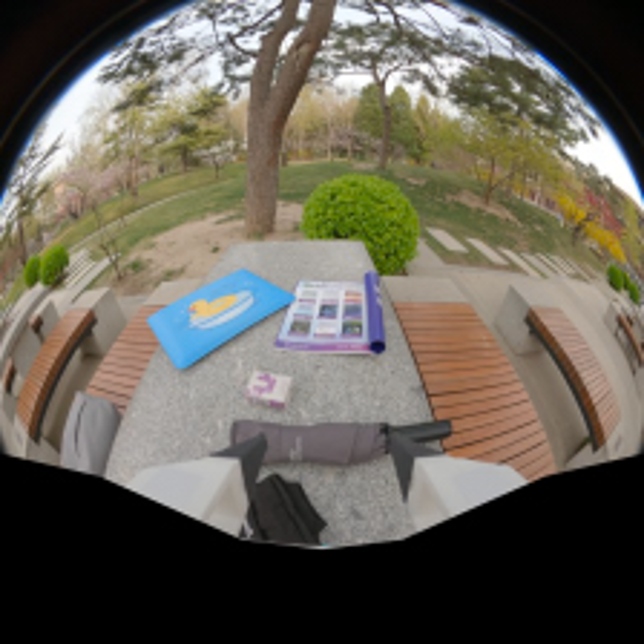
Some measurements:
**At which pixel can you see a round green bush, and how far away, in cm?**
(360, 217), 173 cm

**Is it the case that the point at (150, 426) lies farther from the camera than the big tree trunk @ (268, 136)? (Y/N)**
N

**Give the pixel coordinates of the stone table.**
(188, 409)

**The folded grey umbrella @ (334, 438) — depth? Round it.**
31 cm

